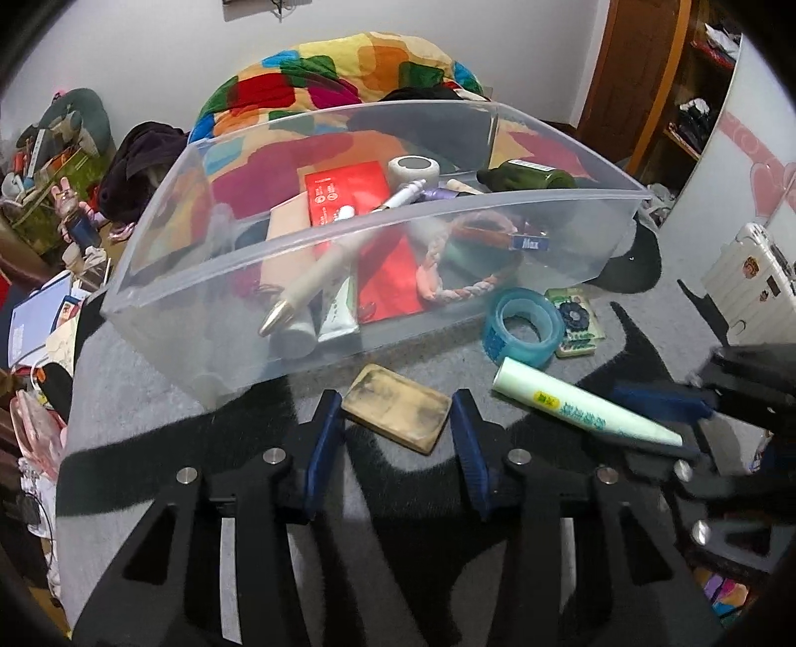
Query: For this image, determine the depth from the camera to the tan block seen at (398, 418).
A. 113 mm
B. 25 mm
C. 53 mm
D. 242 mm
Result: A
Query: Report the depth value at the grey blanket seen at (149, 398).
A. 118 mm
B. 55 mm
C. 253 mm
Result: A
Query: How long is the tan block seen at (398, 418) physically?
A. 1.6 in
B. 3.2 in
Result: A
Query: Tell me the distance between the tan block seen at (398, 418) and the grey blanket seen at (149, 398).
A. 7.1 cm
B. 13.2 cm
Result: B
